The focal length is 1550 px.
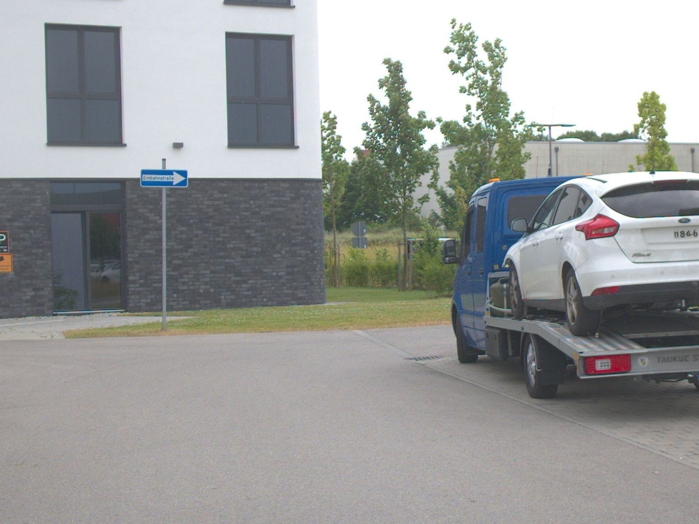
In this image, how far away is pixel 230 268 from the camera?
113ft

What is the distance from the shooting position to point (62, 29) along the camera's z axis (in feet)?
108

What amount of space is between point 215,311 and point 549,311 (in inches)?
681

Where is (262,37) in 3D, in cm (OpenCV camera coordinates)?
(-196, -505, 3492)

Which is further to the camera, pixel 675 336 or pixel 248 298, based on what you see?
pixel 248 298

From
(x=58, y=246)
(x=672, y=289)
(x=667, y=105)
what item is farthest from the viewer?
(x=667, y=105)

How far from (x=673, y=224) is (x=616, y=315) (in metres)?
0.94

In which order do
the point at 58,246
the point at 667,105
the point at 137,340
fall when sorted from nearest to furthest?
the point at 137,340
the point at 58,246
the point at 667,105

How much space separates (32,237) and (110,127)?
300 cm

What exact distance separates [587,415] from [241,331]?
13010 mm

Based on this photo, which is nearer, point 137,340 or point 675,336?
point 675,336

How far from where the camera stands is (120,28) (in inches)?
1309

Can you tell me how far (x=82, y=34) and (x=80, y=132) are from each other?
208cm

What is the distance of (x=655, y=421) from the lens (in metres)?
13.3

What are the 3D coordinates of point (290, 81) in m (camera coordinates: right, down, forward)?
(-1.36, -4.11, 35.51)

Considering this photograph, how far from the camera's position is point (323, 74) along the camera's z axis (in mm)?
35429

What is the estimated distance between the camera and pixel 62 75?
107 ft

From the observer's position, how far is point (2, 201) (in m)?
32.0

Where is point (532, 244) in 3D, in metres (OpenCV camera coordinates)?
(2.09, -0.20, 17.72)

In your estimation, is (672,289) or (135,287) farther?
(135,287)

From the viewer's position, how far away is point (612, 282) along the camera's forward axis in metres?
13.4

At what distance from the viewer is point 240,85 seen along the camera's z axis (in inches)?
1361

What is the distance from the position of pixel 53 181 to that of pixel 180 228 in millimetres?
2991
